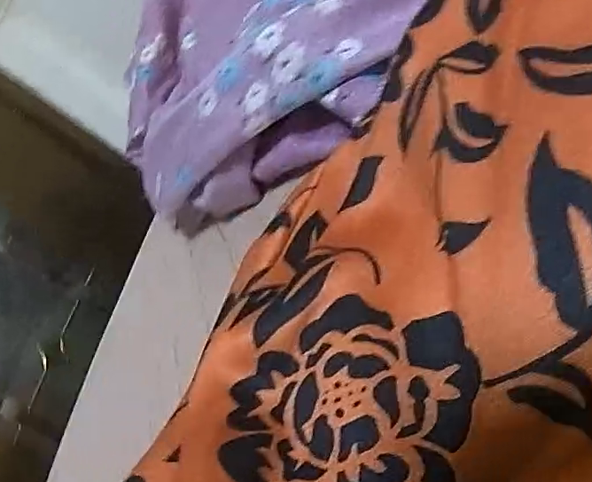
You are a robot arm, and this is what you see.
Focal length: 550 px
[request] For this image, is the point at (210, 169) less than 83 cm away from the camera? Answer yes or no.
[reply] yes
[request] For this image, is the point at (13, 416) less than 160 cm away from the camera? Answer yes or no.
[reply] yes
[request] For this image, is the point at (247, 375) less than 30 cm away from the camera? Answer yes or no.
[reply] yes
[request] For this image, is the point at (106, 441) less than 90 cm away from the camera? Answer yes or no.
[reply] yes
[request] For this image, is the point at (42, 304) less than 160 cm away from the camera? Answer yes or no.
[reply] yes
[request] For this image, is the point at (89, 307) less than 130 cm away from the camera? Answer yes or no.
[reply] yes
